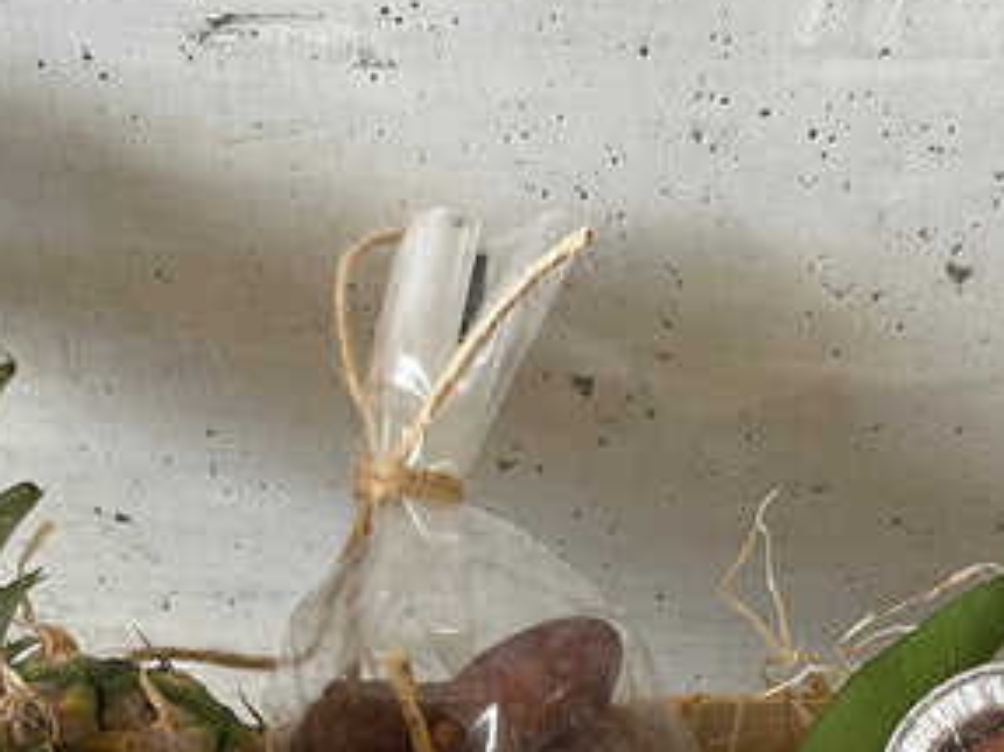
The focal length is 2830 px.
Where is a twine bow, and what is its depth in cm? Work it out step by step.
Pixel: (407, 456)
Edge pixels: (348, 543), (582, 225)
Apparent span = sqrt((582 - 348)^2 + (543 - 225)^2) = 395 px
Real span: about 7.6 cm
Distance from the camera = focal length * real span / apparent span = 2830 * 7.6 / 395 = 54.5 cm
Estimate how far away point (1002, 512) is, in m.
0.601
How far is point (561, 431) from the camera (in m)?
0.598
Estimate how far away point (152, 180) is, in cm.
57.0
